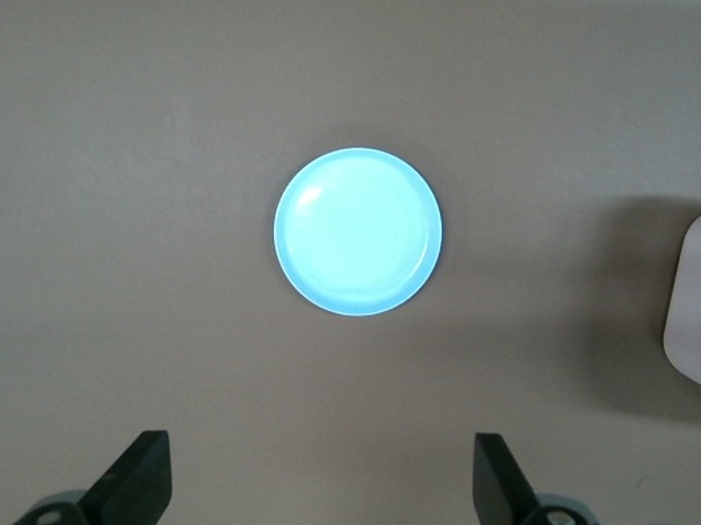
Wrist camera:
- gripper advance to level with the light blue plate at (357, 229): 42.9 centimetres
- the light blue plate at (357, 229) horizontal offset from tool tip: 1.3 centimetres right
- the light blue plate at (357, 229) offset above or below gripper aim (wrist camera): 6.8 centimetres up
